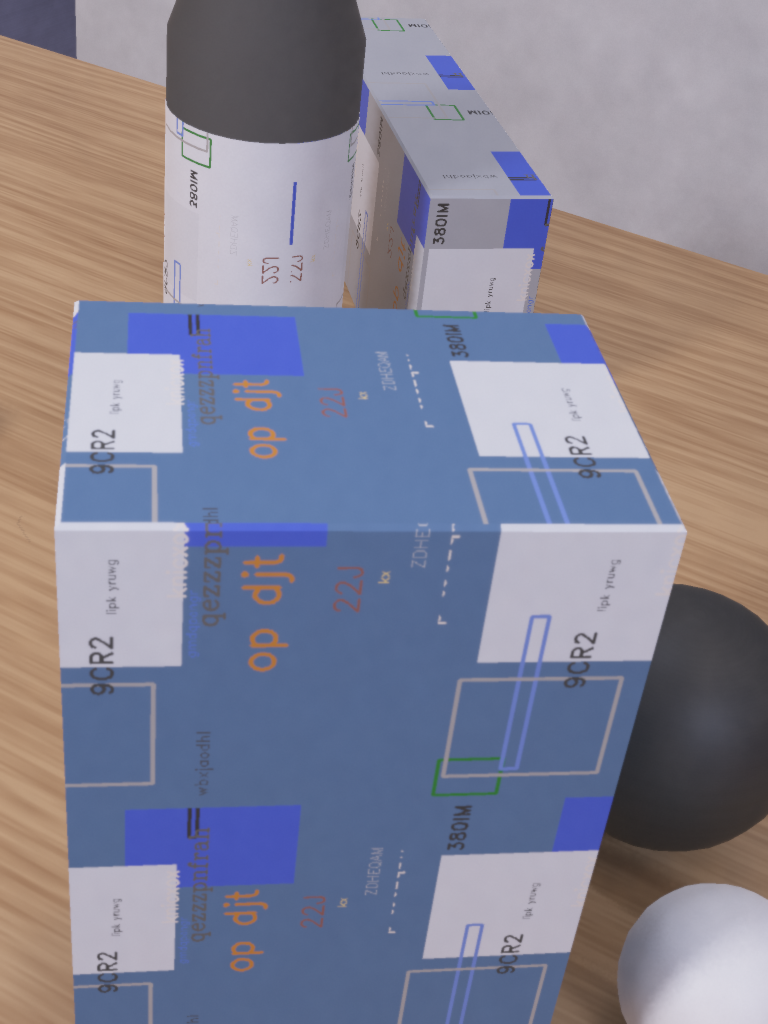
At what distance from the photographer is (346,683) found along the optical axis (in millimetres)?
225

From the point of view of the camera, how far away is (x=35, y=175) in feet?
2.18

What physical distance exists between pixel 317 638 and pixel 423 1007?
0.10 meters

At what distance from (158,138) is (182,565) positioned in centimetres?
54.8

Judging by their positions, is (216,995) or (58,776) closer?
(216,995)

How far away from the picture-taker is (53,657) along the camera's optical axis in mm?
410

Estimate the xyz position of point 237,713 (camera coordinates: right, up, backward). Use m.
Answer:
(-0.023, -0.031, -0.226)

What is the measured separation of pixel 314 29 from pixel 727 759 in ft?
0.77

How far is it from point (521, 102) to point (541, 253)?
594mm

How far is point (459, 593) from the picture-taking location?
217 millimetres

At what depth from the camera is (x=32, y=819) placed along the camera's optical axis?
1.188 feet

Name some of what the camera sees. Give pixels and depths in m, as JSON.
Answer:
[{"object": "box", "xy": [344, 656], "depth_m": 0.221}]

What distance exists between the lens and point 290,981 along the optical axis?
0.879 ft

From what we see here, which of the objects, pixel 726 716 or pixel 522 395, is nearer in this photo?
pixel 522 395

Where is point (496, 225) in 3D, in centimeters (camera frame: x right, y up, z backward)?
(3.8, 9.6, -48.7)

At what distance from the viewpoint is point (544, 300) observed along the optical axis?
2.020 feet

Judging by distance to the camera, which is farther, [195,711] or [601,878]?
[601,878]

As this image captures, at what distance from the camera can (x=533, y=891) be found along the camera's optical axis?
10.28 inches
